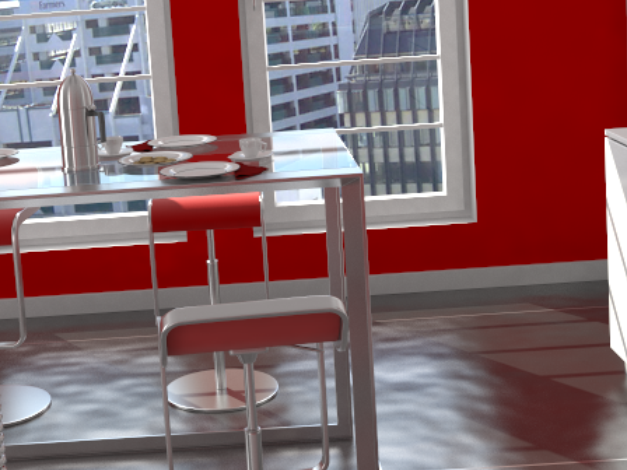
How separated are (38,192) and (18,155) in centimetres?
65

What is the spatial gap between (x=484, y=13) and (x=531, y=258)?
3.69 feet

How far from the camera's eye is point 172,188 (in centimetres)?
317

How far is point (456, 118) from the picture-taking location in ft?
18.6

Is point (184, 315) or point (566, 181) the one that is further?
point (566, 181)

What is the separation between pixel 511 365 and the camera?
15.5ft

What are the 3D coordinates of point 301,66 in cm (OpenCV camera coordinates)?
(-5, -76, 556)

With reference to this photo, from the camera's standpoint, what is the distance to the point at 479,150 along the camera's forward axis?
559cm

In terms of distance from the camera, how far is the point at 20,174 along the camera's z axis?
346 cm

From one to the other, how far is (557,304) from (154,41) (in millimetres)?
2082

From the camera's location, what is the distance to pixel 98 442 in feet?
13.3

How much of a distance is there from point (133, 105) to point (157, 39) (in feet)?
1.05

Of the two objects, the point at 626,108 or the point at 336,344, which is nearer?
the point at 336,344

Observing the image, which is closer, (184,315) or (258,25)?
(184,315)

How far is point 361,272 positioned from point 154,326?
227 centimetres

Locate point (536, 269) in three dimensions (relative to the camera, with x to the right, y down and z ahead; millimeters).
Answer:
(993, 146, 5714)

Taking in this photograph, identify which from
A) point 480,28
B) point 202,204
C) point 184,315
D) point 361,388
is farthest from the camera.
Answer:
point 480,28

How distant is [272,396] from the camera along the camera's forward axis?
14.7ft

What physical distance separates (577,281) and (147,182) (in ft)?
9.85

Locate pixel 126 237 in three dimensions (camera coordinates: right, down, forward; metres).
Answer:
(-0.86, 0.01, 5.69)

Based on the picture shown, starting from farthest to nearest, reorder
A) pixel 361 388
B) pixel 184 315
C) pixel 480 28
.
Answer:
pixel 480 28 → pixel 361 388 → pixel 184 315

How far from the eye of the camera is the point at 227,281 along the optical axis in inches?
222

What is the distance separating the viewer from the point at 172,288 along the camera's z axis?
5607mm
